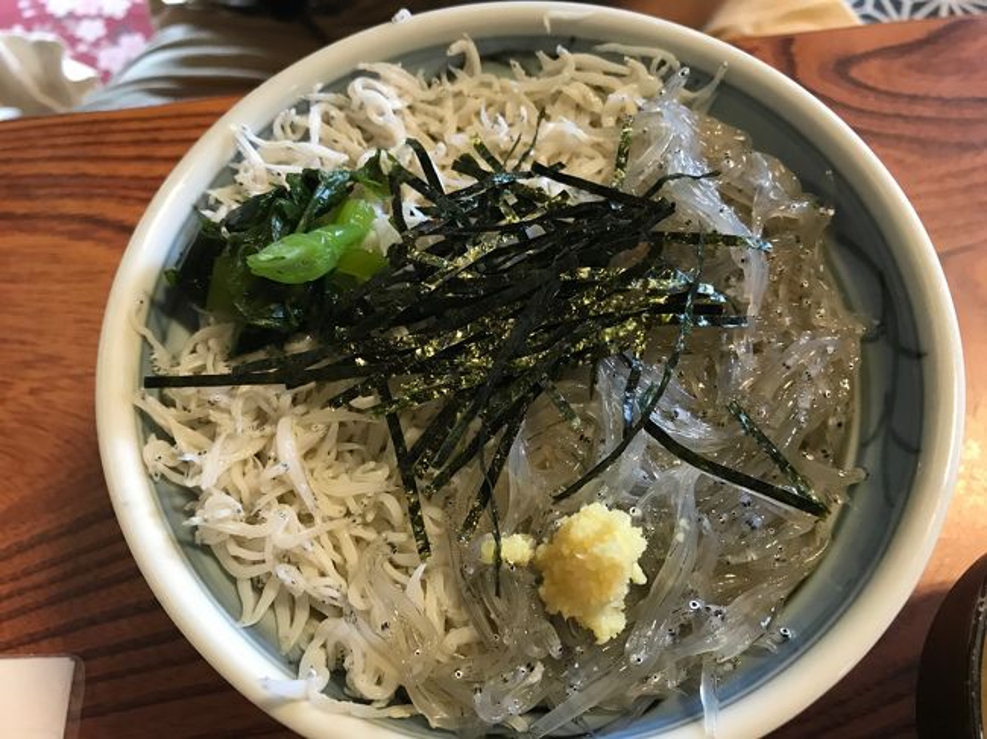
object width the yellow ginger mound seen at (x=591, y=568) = 2.4 cm
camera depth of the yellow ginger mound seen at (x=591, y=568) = 27.9 cm
